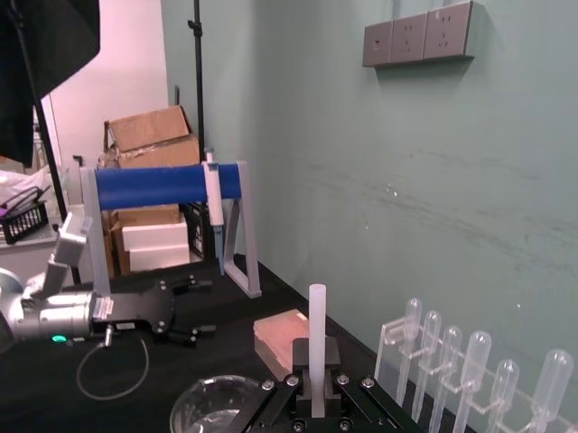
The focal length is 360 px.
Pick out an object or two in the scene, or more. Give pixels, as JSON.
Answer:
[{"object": "rod", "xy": [315, 319]}]

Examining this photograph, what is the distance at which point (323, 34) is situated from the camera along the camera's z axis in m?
0.99

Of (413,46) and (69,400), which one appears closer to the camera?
(69,400)

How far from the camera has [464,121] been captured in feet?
2.24

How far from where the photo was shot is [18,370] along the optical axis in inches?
20.31

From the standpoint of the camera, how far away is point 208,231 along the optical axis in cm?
129.8

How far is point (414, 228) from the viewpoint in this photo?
0.82 metres

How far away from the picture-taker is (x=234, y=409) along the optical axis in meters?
0.37

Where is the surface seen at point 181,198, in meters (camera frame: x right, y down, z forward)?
(-0.205, -0.043, 0.661)

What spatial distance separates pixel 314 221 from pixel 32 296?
0.85 meters

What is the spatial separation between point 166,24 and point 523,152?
239.0 centimetres

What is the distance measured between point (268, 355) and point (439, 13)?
2.209 ft

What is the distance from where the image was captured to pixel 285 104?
120.6 centimetres

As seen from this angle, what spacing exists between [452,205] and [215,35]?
1.39 m

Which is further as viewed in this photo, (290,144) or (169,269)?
(290,144)

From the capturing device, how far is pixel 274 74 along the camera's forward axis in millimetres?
1242

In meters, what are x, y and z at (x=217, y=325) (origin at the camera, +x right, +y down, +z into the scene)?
(-0.137, 0.187, 0.645)

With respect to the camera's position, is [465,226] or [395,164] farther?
[395,164]
